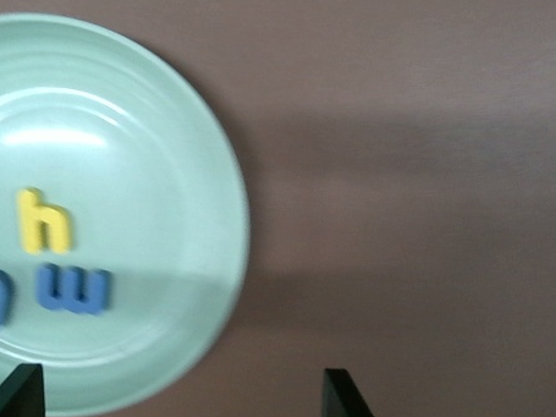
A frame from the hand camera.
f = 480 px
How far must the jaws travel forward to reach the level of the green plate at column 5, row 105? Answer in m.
0.082 m
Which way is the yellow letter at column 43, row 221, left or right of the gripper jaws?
left
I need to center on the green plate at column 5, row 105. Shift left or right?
left
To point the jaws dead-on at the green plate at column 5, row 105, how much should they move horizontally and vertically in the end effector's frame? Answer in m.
0.094 m to the left / 0.109 m up
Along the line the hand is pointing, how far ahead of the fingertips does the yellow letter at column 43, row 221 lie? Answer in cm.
8.5 cm
